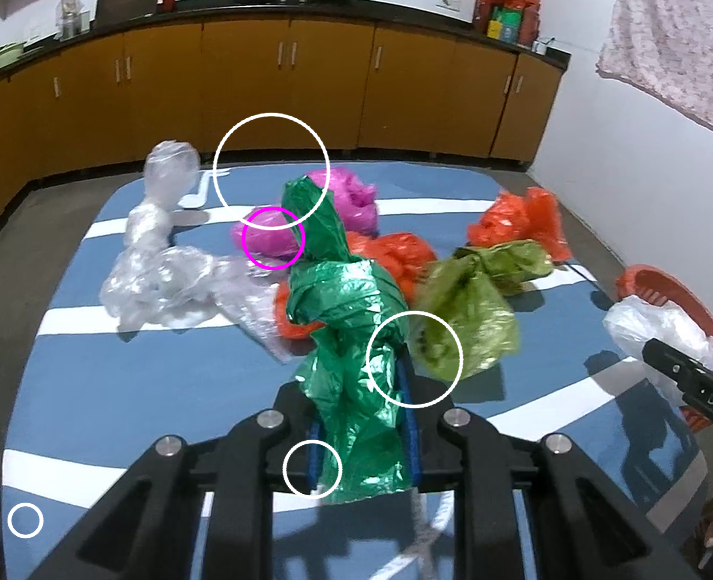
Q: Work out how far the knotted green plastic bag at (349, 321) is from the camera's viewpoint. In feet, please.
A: 0.3
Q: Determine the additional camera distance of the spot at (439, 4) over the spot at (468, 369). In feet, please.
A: 4.1
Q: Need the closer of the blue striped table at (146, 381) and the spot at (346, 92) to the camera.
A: blue striped table at (146, 381)
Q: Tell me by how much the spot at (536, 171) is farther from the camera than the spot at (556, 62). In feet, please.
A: 1.6
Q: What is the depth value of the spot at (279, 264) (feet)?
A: 0.8
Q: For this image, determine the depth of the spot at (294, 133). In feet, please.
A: 4.6
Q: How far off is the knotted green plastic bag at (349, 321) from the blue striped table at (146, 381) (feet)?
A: 0.5
